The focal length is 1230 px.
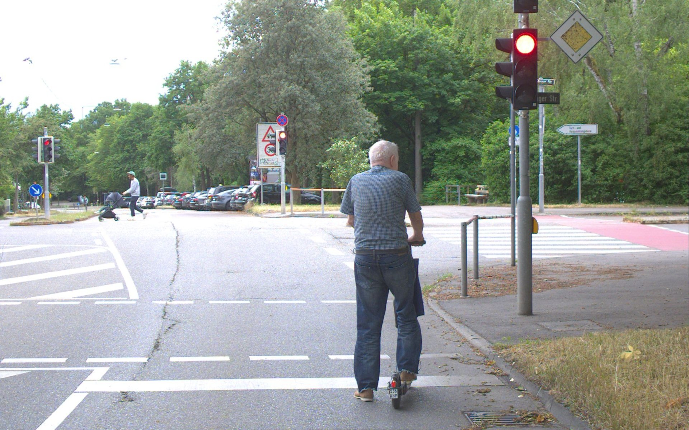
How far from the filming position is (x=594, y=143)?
4570 cm

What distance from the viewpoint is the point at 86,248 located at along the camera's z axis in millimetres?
24691

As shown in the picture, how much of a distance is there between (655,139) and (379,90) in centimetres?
1353

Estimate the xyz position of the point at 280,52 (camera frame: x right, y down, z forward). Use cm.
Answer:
(-267, -683, 5345)

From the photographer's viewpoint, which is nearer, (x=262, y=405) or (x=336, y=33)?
(x=262, y=405)

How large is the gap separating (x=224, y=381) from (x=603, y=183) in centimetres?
3639

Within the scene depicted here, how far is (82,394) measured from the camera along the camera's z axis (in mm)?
8890

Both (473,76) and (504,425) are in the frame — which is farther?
(473,76)

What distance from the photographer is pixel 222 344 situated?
38.8 feet

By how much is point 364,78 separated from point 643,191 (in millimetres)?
13824

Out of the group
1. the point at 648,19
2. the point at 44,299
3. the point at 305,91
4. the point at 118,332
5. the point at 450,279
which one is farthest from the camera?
the point at 305,91

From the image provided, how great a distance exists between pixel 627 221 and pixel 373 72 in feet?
82.5

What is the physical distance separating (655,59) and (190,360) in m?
35.8

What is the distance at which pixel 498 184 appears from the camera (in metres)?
50.6

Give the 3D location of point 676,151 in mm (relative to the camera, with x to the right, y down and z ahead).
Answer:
(11765, -2082, 43202)

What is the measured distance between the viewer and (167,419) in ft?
26.5

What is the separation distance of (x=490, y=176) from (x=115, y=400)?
53174mm

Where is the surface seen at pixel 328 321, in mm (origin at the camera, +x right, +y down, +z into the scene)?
(-153, 1227, 13683)

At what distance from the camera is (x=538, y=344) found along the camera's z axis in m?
11.2

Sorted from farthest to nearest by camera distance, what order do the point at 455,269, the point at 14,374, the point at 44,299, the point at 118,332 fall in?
the point at 455,269 > the point at 44,299 > the point at 118,332 > the point at 14,374

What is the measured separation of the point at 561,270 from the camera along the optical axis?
20088 millimetres

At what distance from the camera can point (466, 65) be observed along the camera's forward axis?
206 feet
